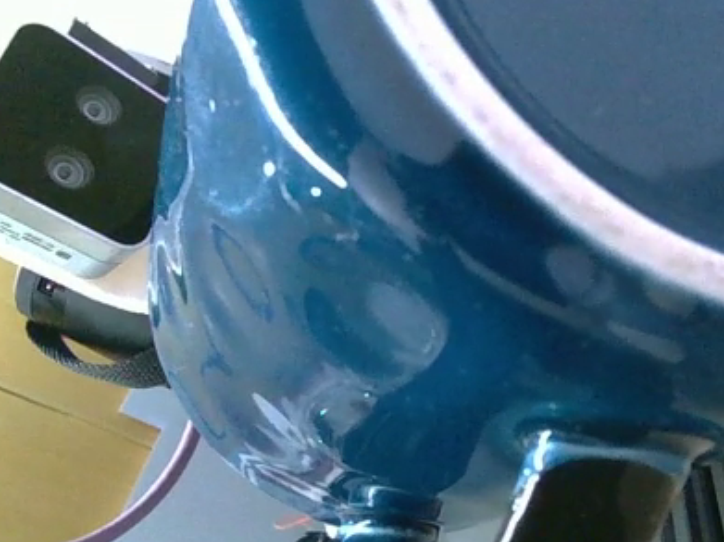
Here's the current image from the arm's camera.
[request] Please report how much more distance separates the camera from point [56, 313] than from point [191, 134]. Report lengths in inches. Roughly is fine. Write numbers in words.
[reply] Seven inches.
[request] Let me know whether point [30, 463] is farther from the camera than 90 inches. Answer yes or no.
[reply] Yes.
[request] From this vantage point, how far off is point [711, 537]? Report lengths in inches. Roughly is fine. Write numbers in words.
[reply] Fourteen inches.
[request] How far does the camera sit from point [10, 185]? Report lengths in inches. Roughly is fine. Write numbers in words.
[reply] Six inches.
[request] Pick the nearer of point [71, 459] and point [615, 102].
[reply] Point [615, 102].
